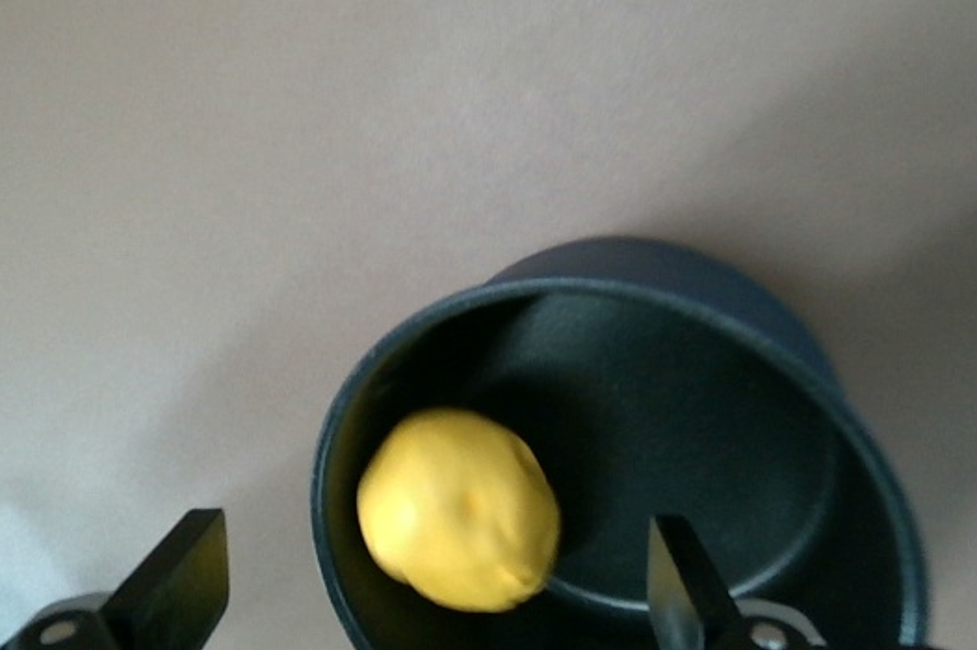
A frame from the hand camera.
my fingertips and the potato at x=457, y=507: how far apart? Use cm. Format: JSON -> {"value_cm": 6.6}
